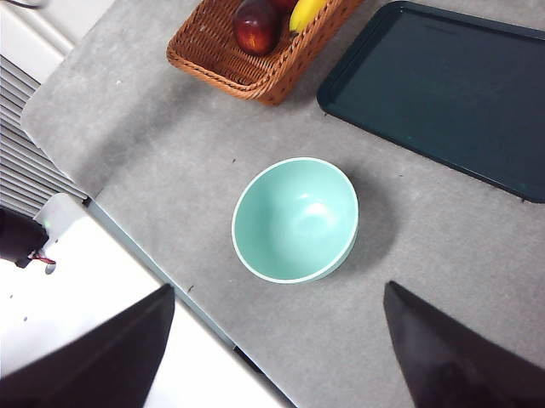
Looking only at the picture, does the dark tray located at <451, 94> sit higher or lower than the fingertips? In the picture, the dark tray located at <451, 94> appears higher than the fingertips.
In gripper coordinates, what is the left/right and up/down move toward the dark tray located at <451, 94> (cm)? Shift 17.1 centimetres to the right and 3.4 centimetres up.
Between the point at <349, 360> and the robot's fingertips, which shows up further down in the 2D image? In the 2D image, the point at <349, 360> appears further down.
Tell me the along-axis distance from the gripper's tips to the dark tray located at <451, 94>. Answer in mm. Close to 293 millimetres.
